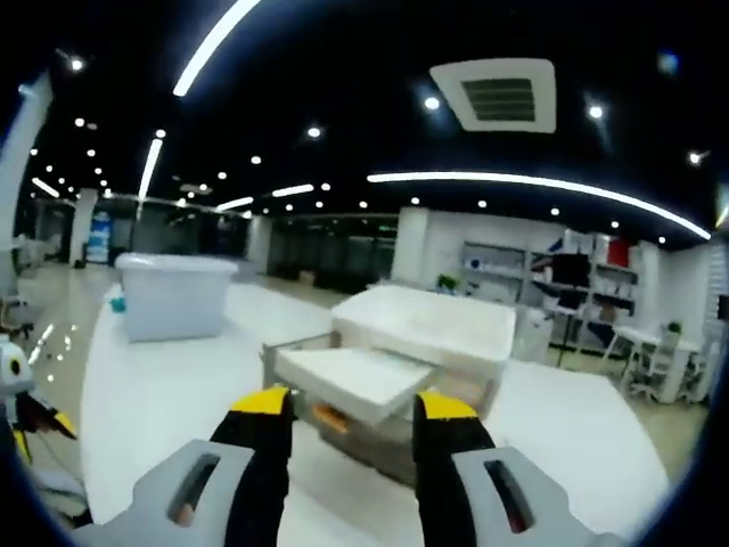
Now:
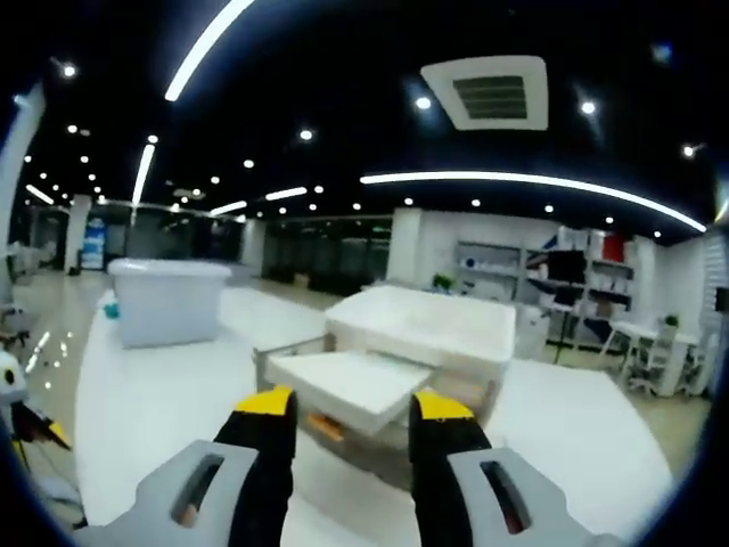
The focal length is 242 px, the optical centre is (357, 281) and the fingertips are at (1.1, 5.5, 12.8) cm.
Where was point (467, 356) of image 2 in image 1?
[469, 356]
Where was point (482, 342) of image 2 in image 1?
[483, 342]
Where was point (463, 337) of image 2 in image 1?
[465, 338]
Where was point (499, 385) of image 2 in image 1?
[497, 384]
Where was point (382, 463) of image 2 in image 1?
[383, 458]
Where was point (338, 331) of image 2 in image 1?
[344, 328]
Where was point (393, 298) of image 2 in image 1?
[397, 297]
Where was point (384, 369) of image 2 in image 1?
[388, 366]
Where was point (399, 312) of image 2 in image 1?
[403, 312]
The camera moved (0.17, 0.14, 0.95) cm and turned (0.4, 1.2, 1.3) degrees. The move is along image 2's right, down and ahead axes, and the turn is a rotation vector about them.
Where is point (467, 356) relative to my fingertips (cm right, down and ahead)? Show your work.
Same point in image 1: (469, 356)
Lens distortion: too large to triangulate
Estimated depth ≈ 20.6 cm
Right of the camera ≈ 10.5 cm
Down from the camera ≈ 7.1 cm
From the fingertips = (right, down, depth) - fingertips = (10.5, 7.1, 20.6) - (1.1, 5.5, 12.8) = (9.4, 1.6, 7.8) cm
If I closed now, would that point be between the fingertips? no
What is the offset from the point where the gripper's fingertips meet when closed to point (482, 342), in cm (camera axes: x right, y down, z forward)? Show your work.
Same point in image 1: (483, 342)
Lens distortion: too large to triangulate
Estimated depth ≈ 21.1 cm
Right of the camera ≈ 12.3 cm
Down from the camera ≈ 6.0 cm
From the fingertips = (right, down, depth) - fingertips = (12.3, 6.0, 21.1) - (1.1, 5.5, 12.8) = (11.2, 0.5, 8.3) cm
If I closed now, would that point be between the fingertips? no
